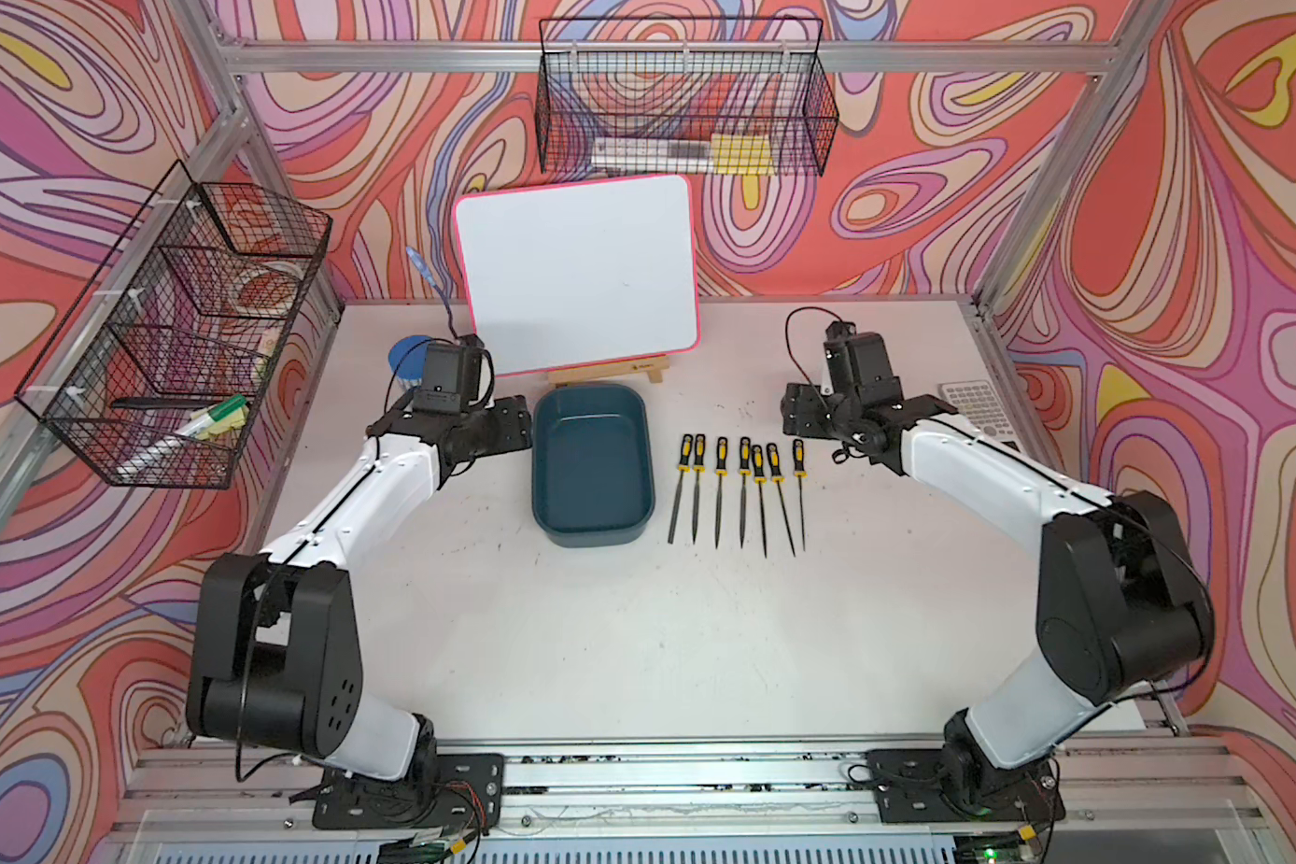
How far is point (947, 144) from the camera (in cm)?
103.4
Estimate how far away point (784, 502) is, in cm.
97.4
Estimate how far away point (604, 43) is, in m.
0.920
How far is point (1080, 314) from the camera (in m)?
1.008
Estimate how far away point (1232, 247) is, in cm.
75.2
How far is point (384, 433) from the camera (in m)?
0.626
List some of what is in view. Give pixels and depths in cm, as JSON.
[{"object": "yellow item in basket", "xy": [725, 148], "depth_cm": 92.3}, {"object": "wooden board stand", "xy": [655, 368], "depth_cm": 108.5}]
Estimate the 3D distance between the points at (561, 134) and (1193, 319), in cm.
84.7
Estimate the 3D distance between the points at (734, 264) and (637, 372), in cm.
28.8
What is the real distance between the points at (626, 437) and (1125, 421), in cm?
68.5
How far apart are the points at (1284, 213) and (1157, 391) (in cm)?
25.3
